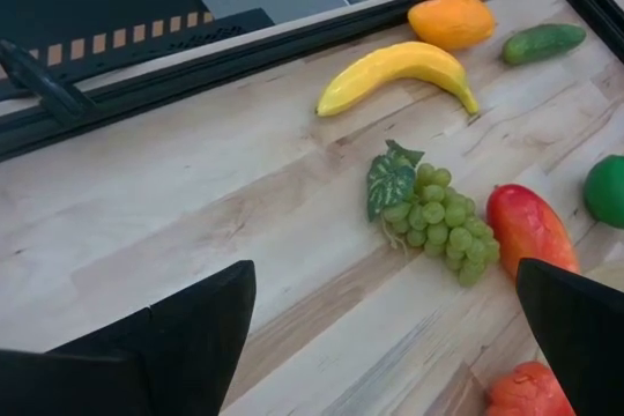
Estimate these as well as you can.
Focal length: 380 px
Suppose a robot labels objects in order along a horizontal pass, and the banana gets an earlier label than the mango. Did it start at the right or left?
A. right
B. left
B. left
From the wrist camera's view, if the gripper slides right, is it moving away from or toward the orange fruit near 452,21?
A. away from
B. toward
B. toward
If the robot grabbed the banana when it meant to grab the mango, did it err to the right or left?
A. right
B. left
B. left
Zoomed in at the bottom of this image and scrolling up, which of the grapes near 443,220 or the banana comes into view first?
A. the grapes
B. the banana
A. the grapes
